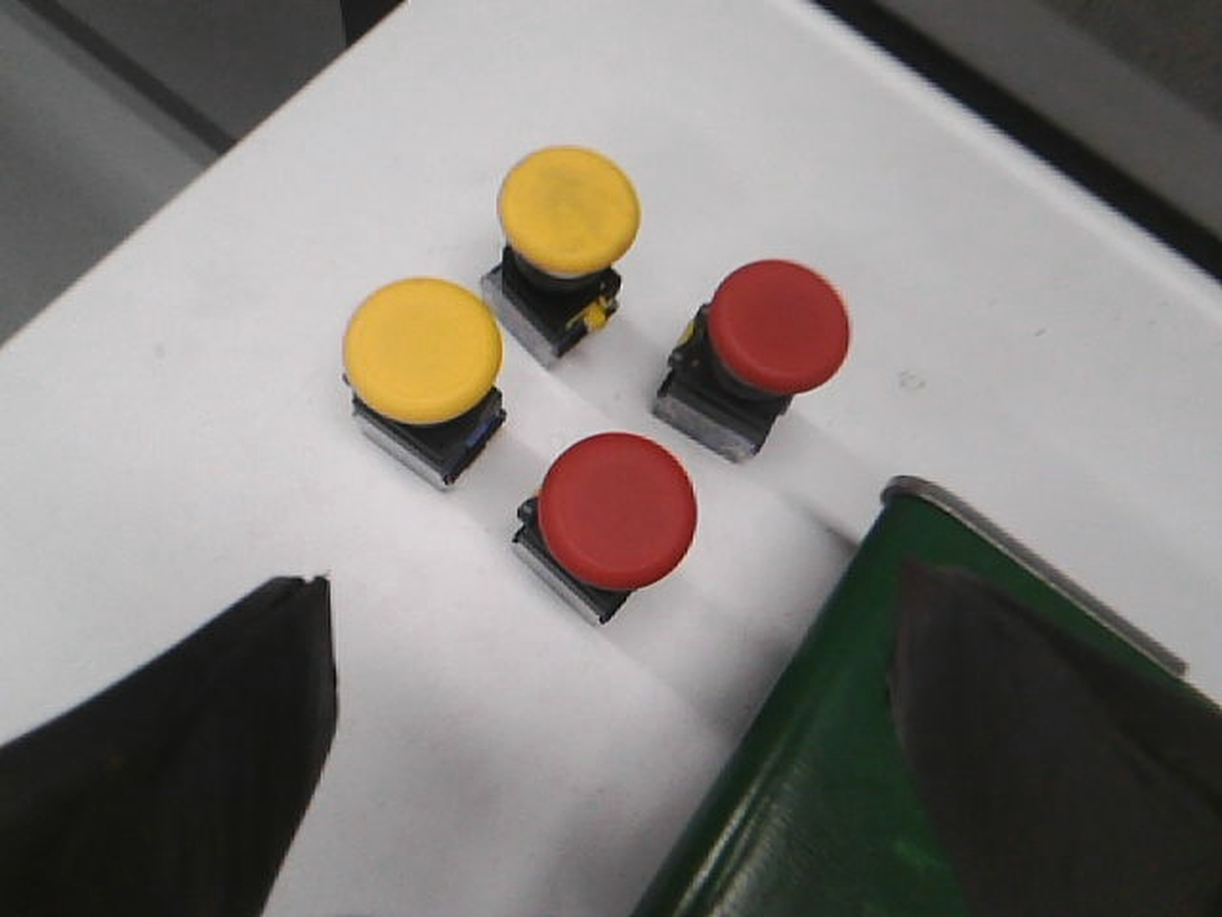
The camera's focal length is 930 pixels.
In the camera's view, which way would the yellow button at (x=422, y=342) need to slide to line up with the red button at (x=617, y=497): left or right?
a) left b) right
Answer: b
From the viewpoint of someone standing in front of the camera but facing toward the lens, on which side, right or left, does the red button at (x=617, y=497) sit relative to the yellow button at (x=422, y=342)?
a) left b) right
Answer: a
